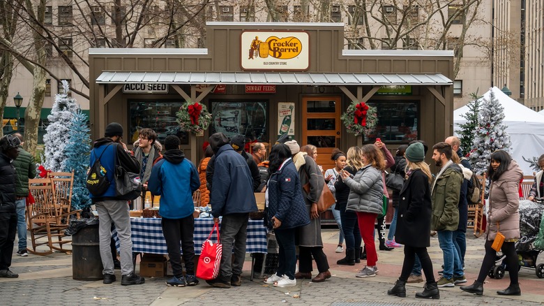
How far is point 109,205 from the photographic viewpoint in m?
9.20

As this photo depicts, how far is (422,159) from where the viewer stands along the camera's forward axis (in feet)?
29.2

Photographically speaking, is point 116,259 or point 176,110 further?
point 176,110

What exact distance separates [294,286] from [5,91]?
26812mm

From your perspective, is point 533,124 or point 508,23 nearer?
point 533,124

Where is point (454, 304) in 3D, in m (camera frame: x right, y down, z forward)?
(2.03, 1.68, 8.35)

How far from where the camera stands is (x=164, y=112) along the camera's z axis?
19.4m

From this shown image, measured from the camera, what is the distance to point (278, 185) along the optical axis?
29.9 feet

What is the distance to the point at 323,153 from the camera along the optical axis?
779 inches

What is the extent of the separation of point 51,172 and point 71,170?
416mm

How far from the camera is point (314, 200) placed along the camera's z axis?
9477 mm

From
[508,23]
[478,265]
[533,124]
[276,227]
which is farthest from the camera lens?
[508,23]

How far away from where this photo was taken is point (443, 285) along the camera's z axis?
366 inches

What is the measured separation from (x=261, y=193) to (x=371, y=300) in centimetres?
264

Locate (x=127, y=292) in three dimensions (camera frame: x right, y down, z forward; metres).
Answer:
(-1.71, 1.65, 8.86)

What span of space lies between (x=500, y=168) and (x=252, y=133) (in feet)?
37.1

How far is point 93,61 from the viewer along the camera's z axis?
1852 centimetres

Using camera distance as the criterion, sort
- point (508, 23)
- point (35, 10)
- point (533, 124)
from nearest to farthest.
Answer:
point (533, 124), point (35, 10), point (508, 23)

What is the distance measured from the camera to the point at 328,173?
41.2ft

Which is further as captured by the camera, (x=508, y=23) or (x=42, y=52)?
(x=508, y=23)

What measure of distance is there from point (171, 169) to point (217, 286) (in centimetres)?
154

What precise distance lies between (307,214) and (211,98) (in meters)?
10.6

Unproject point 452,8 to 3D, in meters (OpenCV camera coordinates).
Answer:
(13.09, -10.46, 54.38)
